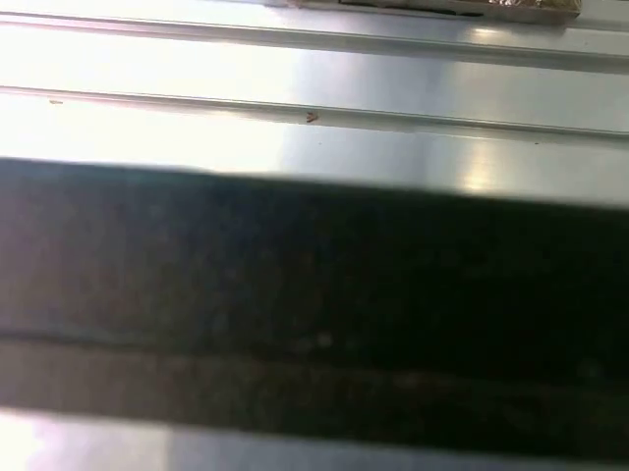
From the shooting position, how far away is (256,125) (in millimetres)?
199

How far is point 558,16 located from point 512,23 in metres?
0.02

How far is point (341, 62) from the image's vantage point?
0.20 meters

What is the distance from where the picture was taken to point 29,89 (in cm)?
19.9

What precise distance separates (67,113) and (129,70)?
0.129 feet

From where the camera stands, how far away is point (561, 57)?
0.651ft

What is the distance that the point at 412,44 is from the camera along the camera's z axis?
0.656 ft

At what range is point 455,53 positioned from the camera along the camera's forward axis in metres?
0.20

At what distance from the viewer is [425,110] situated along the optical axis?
19.8 centimetres

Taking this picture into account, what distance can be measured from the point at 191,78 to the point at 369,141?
97 mm

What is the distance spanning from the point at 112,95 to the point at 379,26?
0.467ft

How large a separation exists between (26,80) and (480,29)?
235 millimetres

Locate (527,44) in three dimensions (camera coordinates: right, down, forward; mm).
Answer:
(110, -101, 198)

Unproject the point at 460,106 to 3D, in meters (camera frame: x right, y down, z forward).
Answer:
(0.076, -0.068, 0.198)

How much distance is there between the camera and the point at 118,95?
199 millimetres

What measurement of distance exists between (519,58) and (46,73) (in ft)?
0.80

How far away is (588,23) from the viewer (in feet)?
0.65

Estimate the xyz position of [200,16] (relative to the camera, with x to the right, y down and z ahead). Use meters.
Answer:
(-0.059, -0.117, 0.202)
